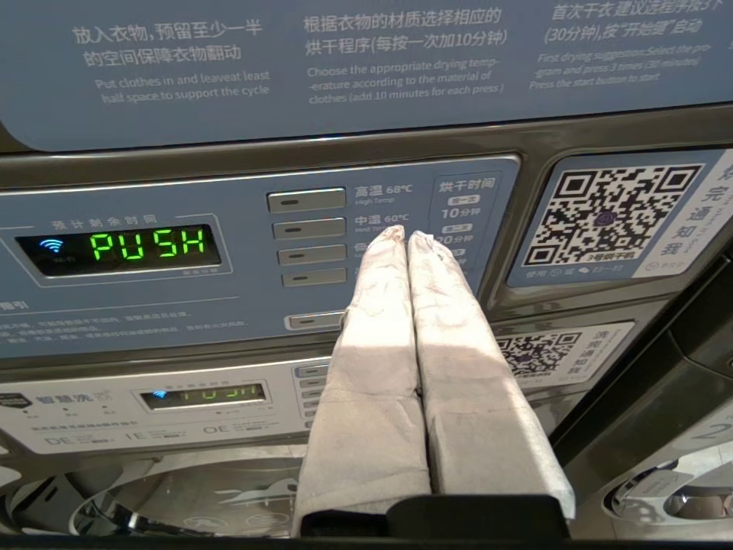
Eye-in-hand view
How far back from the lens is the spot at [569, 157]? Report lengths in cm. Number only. 19.2
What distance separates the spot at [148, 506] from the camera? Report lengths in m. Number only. 0.586
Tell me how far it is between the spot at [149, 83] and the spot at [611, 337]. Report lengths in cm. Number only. 30.5
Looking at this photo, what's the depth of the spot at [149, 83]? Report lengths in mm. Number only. 141
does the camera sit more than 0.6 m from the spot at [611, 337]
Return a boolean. False
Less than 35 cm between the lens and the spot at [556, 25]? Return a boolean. True
